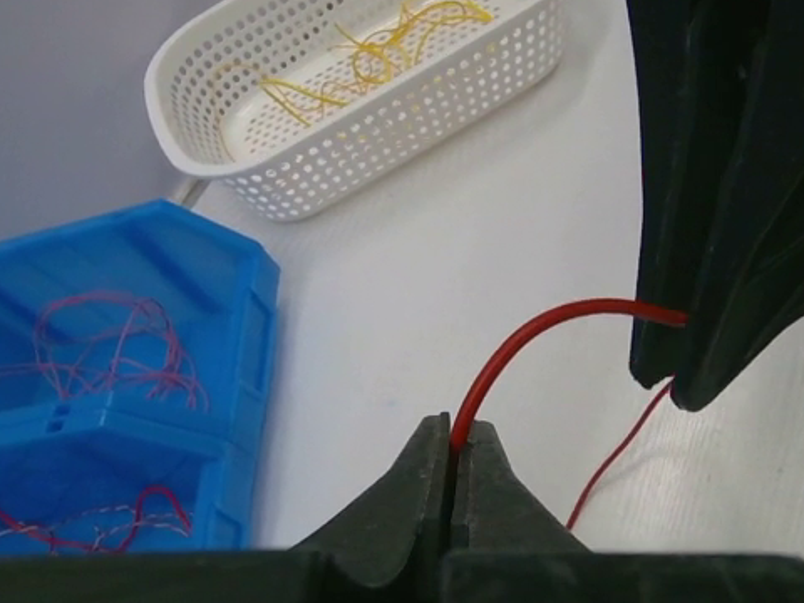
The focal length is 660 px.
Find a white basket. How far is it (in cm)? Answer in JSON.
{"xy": [233, 136], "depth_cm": 61.5}
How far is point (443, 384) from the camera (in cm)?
42.9
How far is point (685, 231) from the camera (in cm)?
14.9
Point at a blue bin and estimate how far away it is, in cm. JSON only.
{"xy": [36, 458], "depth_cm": 36.3}
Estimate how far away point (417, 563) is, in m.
0.07
